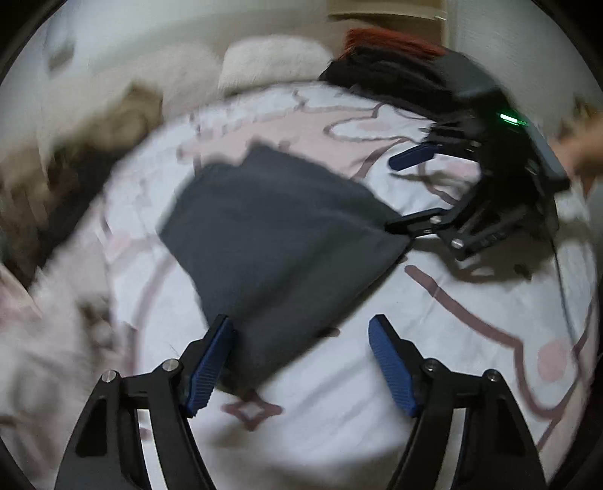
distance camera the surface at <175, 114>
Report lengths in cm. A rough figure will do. about 50 cm
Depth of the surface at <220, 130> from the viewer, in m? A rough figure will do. about 0.38 m
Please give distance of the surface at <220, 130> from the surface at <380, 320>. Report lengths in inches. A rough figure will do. about 17 in
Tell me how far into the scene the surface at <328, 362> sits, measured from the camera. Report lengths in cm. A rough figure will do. about 13 cm
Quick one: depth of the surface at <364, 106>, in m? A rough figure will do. about 0.40 m
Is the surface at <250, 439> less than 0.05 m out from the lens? no
